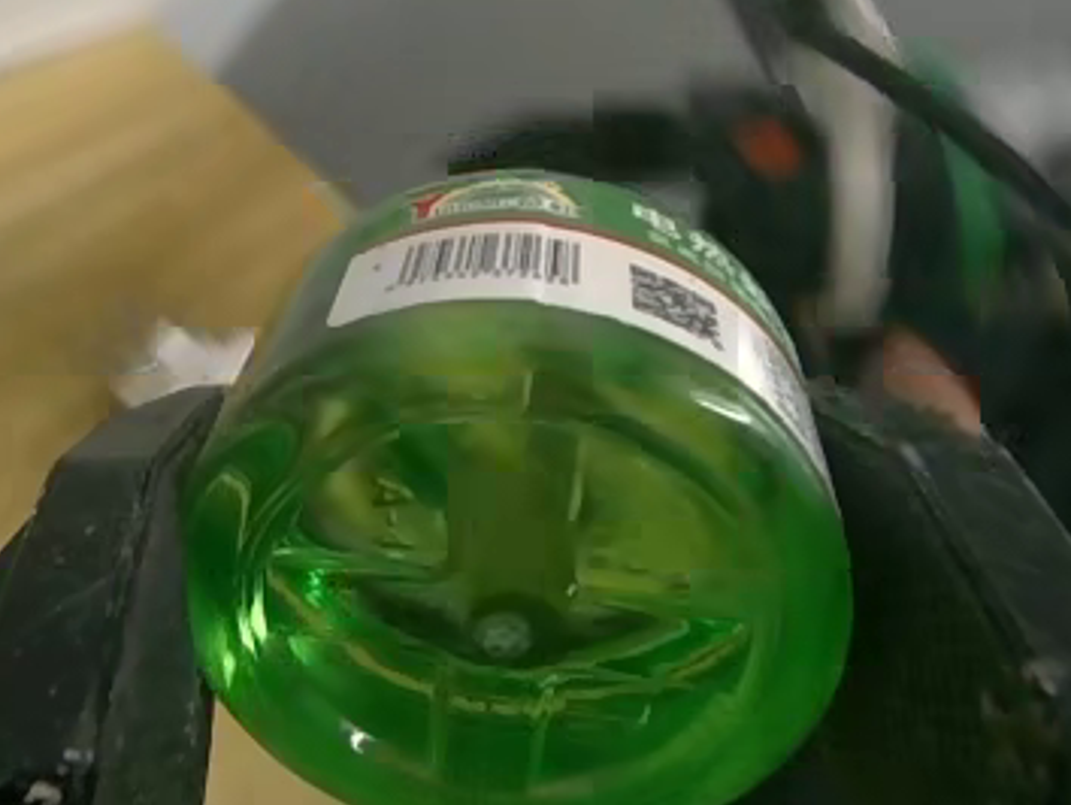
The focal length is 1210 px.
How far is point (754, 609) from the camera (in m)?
0.077
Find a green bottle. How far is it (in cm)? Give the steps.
Pixel: (518, 512)
Opposite edges: (185, 545), (829, 481)
Apparent size = sqrt((829 - 185)^2 + (545 - 481)^2) = 647 px
True size ≈ 4.2 cm
Distance from the camera = focal length * true size / apparent size = 1210 * 4.2 / 647 = 7.9 cm
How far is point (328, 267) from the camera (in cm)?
9.1
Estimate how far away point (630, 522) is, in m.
0.077
